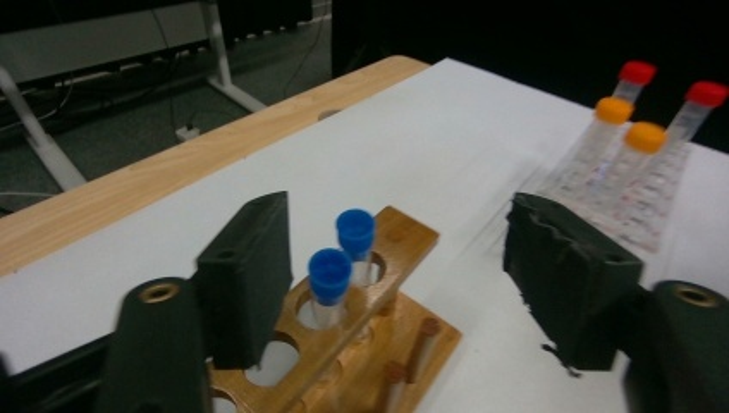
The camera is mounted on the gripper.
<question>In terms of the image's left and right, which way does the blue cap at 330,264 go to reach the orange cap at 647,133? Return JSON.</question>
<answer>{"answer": "right"}</answer>
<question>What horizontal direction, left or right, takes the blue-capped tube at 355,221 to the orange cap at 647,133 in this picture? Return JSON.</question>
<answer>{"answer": "right"}</answer>
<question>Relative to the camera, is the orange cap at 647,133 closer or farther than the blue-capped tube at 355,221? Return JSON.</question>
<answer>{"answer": "farther"}</answer>
